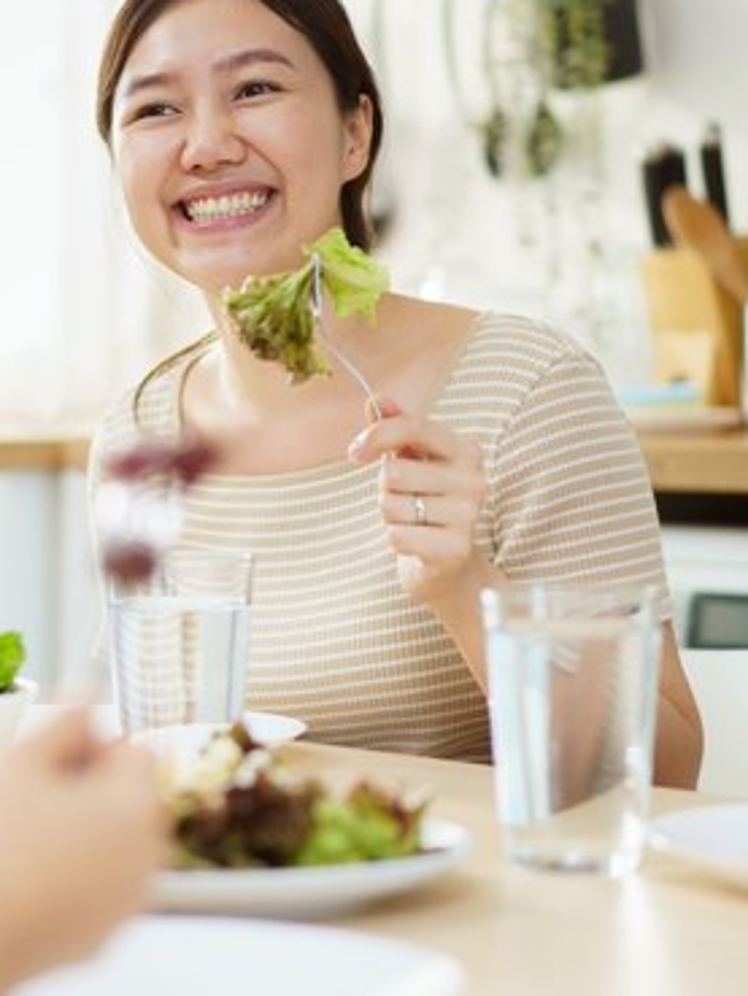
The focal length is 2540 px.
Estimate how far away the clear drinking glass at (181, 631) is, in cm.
156.2
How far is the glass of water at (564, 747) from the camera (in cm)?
130.2
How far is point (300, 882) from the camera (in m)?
1.170
